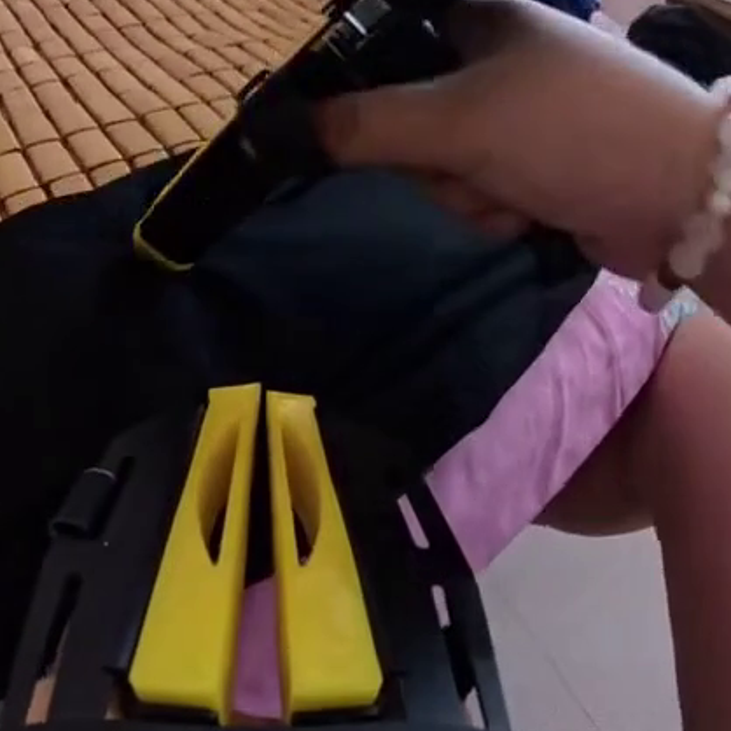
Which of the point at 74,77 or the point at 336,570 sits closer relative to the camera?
the point at 336,570

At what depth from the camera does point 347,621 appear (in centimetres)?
6.8

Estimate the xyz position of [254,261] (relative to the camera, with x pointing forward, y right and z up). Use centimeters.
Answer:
(22.4, -5.1, 4.9)

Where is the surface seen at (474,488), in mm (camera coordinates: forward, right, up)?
(227, 53, -57)

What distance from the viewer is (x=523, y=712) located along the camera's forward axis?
735mm

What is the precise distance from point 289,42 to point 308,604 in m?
0.464

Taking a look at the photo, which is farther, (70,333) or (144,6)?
(144,6)

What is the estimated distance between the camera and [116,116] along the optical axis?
272 millimetres

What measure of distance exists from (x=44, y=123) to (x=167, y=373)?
0.215 m

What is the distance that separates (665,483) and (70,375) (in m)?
0.403

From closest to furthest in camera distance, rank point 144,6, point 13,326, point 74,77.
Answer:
point 13,326
point 74,77
point 144,6

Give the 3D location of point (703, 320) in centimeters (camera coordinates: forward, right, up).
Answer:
(37.5, 29.3, 4.0)

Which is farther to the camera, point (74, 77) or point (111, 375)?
point (74, 77)

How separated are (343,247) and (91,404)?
0.471 feet

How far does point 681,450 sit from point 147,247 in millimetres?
378

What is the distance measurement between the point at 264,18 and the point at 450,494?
46.3 centimetres

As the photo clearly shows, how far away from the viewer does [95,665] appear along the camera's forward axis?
0.175ft

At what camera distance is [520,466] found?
0.820 feet

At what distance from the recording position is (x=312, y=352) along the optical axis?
21.2cm

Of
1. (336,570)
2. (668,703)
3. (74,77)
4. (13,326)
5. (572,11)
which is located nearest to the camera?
(336,570)

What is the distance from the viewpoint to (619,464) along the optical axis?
0.405m

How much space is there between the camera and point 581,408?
289mm

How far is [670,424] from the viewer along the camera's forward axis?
0.347 metres
